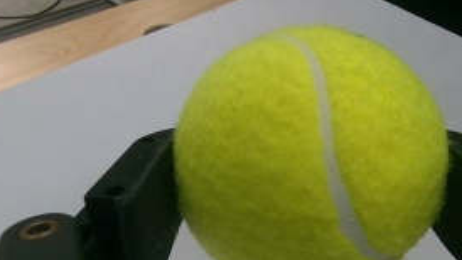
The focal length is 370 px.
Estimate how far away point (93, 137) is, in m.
0.260
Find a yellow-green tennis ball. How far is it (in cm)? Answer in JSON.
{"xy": [311, 152], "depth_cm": 5.8}
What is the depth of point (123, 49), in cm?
33.1
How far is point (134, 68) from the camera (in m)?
0.316
